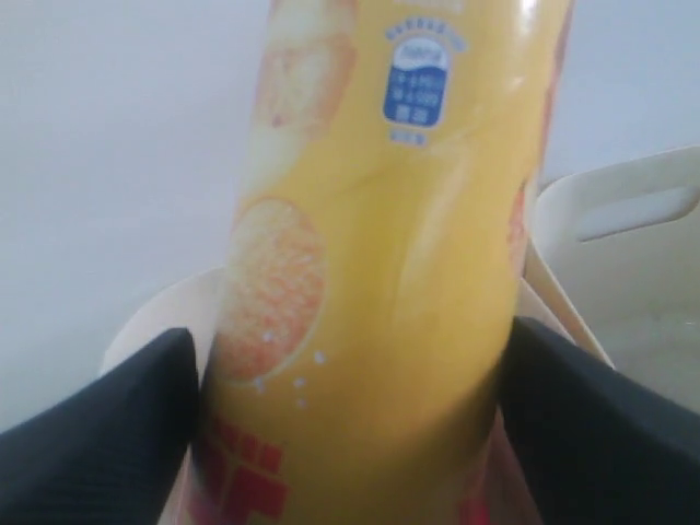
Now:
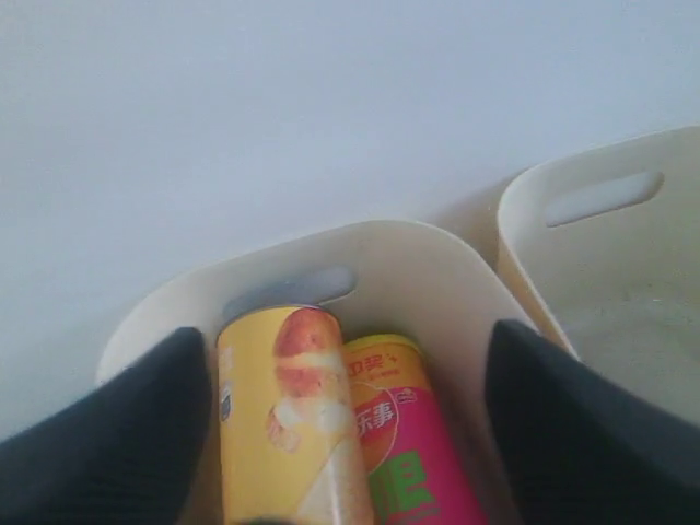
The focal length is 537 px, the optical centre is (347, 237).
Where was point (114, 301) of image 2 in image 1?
[125, 304]
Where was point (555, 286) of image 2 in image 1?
[583, 304]
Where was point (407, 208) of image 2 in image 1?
hidden
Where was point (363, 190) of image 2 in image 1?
hidden
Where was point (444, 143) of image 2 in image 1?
hidden
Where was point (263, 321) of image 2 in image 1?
hidden
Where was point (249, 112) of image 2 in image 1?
hidden
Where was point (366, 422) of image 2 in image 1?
hidden
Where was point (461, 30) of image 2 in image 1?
hidden
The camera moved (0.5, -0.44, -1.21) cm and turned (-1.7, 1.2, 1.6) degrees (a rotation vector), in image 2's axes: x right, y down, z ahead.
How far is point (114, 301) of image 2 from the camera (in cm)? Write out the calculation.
Match in image 1: (125, 304)
Lens distortion: small
Without the rotation = (125, 304) rotated by (1.7, -1.2, -1.6) degrees = (114, 295)
Shift in y = 295 − 301 = -6 px, too small to triangulate
Depth ≈ 28.7 cm
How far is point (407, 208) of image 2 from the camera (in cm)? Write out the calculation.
Match in image 1: hidden, so can't triangulate
Depth ≈ 31.6 cm
